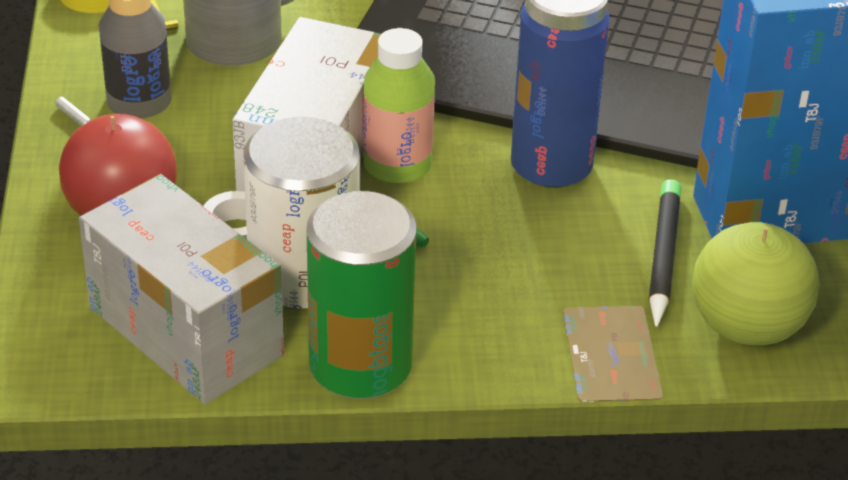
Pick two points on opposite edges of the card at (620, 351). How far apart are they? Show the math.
Physical span ≈ 5.4 cm
Edges: (572, 360), (651, 346)
Span in pixels = √((651 - 572)² + (360 - 346)²) = 80 px
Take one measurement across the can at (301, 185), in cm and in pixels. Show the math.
Physical span ≈ 12.6 cm
Edges: (301, 117), (301, 308)
Span in pixels = 308 - 117 = 191 px
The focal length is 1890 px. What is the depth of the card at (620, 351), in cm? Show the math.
Distance = focal length × physical span / span in pixels = 1890 × 5.4 / 80 = 127.6 cm
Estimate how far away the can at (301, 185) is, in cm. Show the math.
Distance = focal length × physical span / span in pixels = 1890 × 12.6 / 191 = 124.7 cm
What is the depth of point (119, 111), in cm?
140.1
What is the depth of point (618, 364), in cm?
121.9
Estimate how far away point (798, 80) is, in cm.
121.5
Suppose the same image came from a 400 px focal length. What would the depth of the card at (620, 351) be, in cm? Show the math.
Distance = focal length × physical span / span in pixels = 400 × 5.4 / 80 = 27.0 cm
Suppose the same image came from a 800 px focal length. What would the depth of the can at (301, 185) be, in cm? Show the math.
Distance = focal length × physical span / span in pixels = 800 × 12.6 / 191 = 52.8 cm
